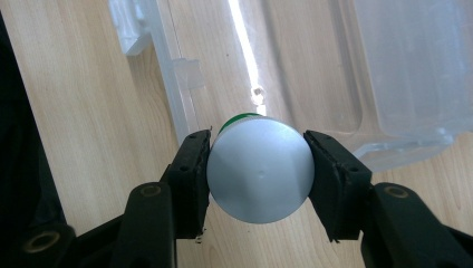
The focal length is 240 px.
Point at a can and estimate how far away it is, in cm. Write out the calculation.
Location: (259, 171)
Edge pixels: (240, 220), (280, 122)
Size in the image = √((280 - 240)² + (220 - 122)²) = 106 px
Actual size ≈ 4.0 cm
Depth = focal length · actual size / size in the image = 240 · 4.0 / 106 = 9.1 cm
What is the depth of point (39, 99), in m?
0.236
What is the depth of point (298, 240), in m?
0.260
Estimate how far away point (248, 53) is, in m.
0.249
